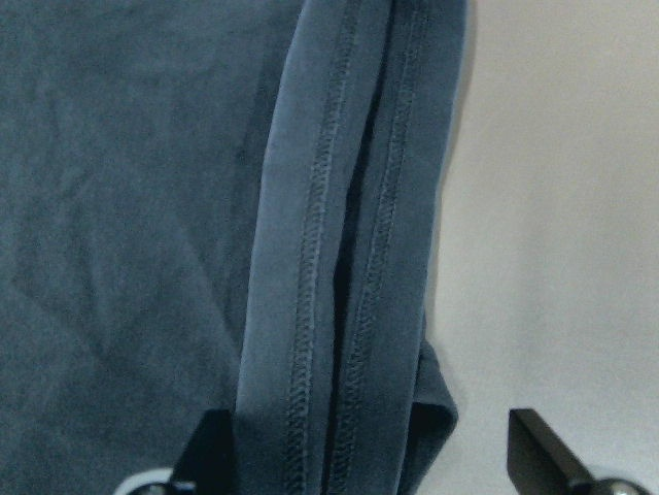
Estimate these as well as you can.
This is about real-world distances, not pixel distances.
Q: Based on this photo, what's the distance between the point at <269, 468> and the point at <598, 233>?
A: 0.149 m.
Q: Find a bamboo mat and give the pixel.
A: Not in frame.
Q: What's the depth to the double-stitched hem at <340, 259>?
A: 0.166 m.
